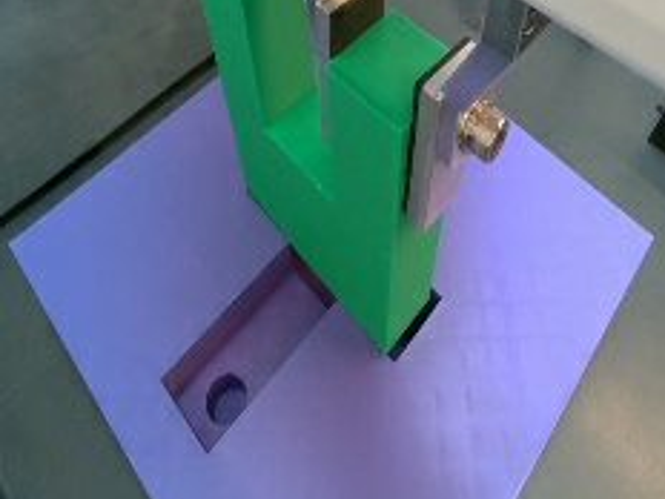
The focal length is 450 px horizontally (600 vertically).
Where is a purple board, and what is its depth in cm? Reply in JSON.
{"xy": [356, 480], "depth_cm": 17.8}
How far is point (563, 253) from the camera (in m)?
0.22
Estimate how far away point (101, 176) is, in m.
0.24
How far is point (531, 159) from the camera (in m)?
0.25
